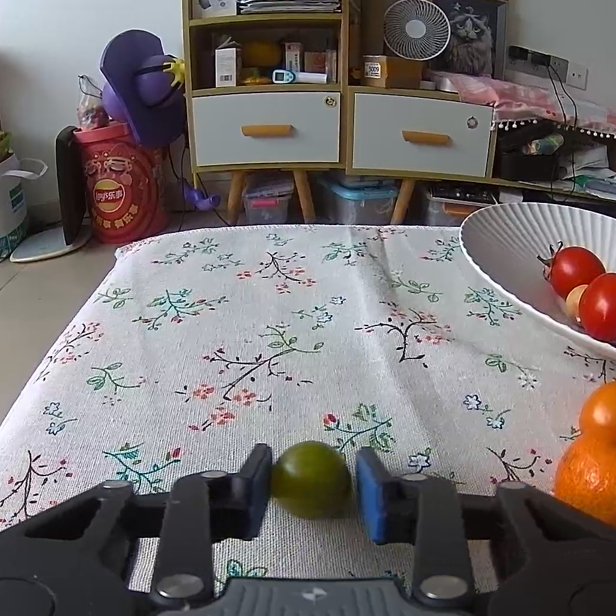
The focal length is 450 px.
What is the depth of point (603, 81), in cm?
108.0
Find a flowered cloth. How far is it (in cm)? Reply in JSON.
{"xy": [214, 341], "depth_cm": 23.6}
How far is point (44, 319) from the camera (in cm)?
88.9
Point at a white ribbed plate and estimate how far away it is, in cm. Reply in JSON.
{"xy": [498, 250], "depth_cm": 26.6}
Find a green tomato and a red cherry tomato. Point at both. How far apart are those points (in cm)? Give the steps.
Green tomato: at (311, 477), depth: about 13.8 cm
Red cherry tomato: at (612, 298), depth: about 18.8 cm
Gap across the image: about 16.5 cm
Depth gap = 18.8 - 13.8 = 5.0 cm
Straight-line distance = sqrt(gap across the image^2 + depth gap^2) = sqrt(16.5^2 + 5.0^2) = 17.2 cm
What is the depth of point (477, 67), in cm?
109.6
